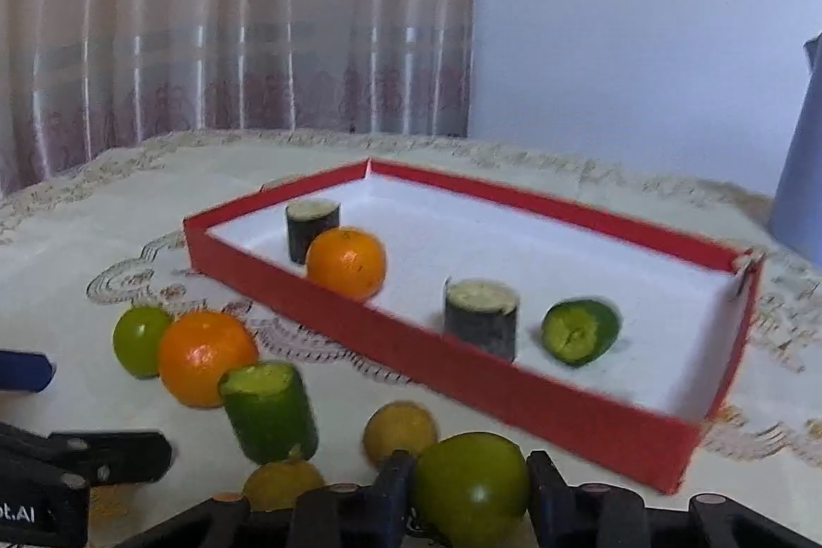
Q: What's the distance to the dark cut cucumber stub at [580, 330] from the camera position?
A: The dark cut cucumber stub at [580, 330] sits about 0.239 meters away.
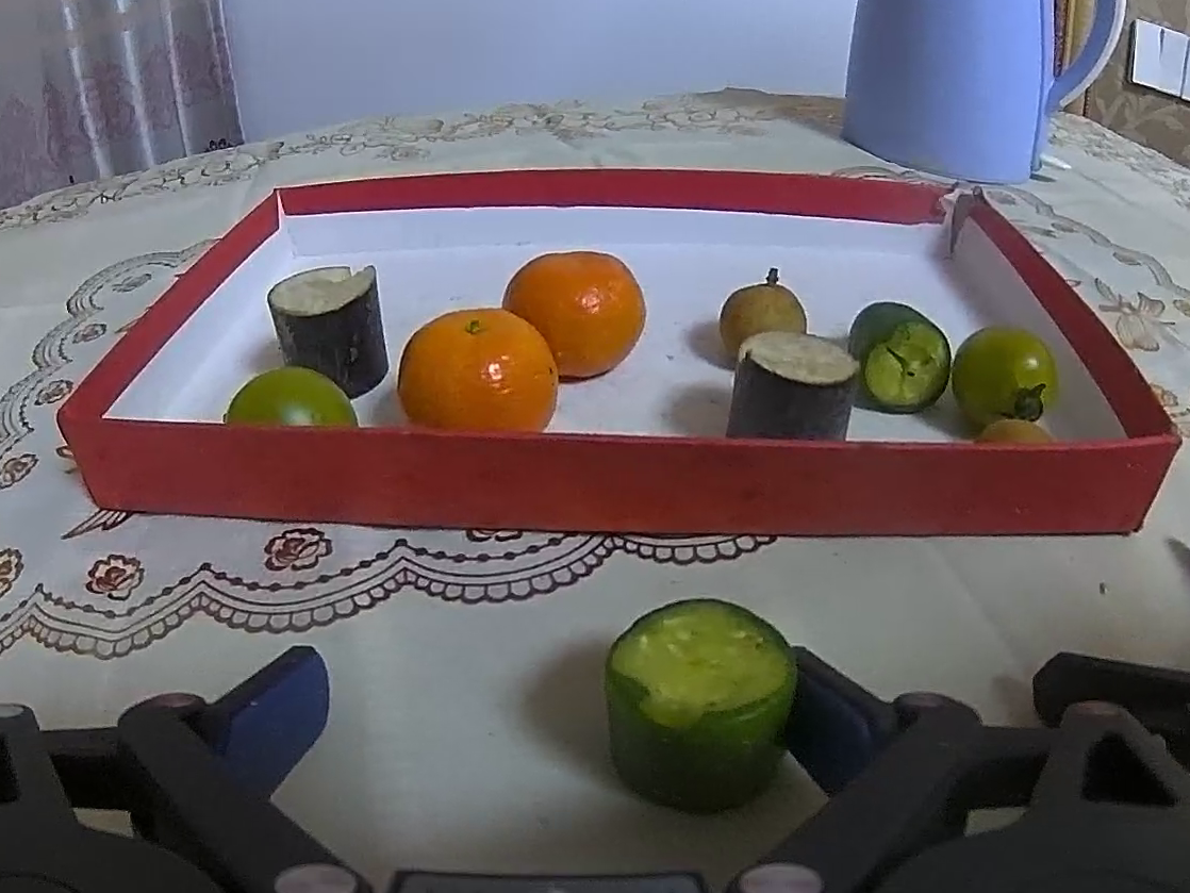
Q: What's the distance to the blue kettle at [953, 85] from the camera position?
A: The blue kettle at [953, 85] sits about 0.432 meters away.
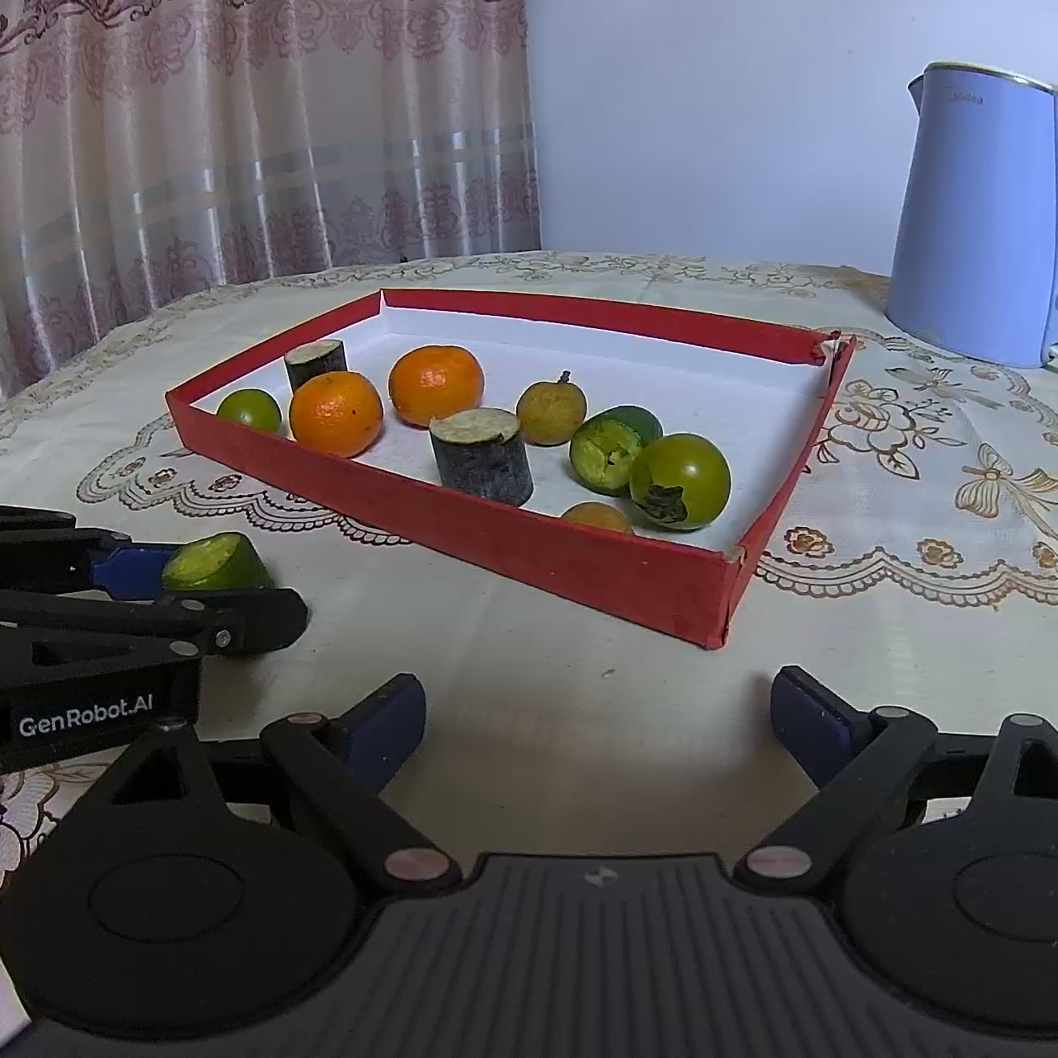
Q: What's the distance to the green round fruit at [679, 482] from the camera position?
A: The green round fruit at [679, 482] sits about 0.198 meters away.
